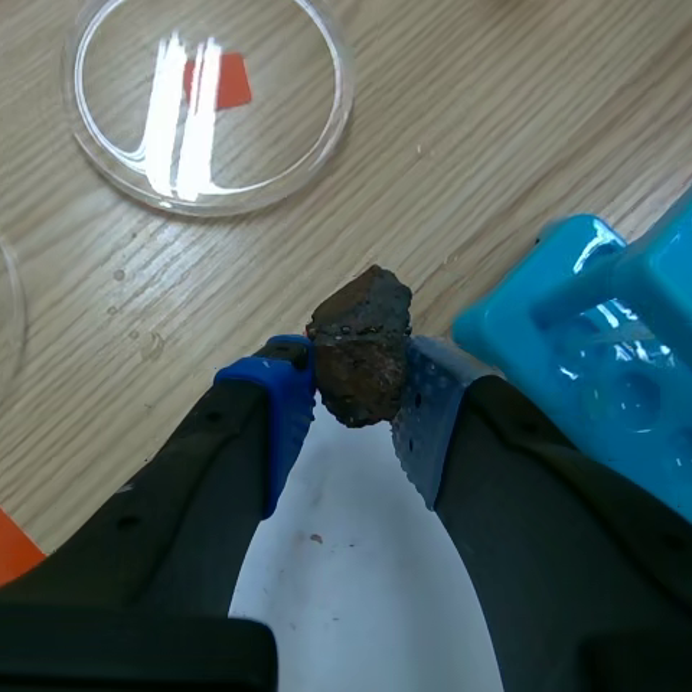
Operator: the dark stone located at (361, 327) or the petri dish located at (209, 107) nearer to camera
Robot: The dark stone is closest.
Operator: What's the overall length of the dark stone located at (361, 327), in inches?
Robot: 1.3 in.
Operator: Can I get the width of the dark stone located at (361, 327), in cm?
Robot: 1.9 cm wide.
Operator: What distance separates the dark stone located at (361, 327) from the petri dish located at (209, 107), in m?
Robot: I'd say 0.108 m.
